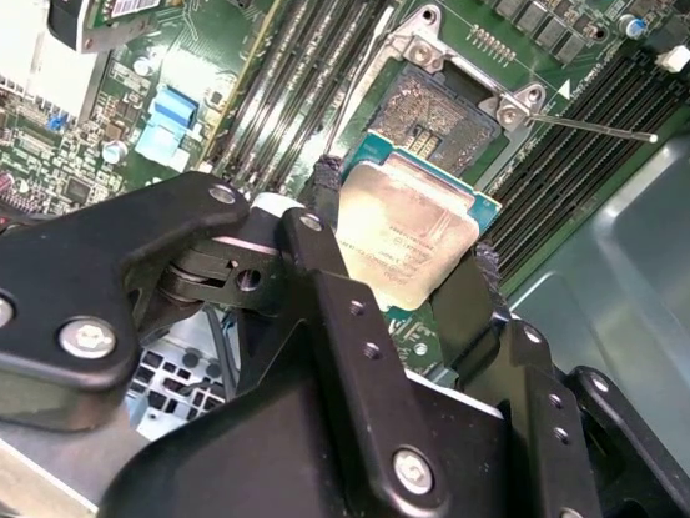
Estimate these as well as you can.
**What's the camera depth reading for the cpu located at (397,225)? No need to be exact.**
14 cm

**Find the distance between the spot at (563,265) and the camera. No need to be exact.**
24 cm

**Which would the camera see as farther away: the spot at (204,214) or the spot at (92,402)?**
the spot at (204,214)

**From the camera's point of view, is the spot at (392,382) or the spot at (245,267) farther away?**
the spot at (245,267)

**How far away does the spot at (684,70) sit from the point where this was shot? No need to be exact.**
19 cm

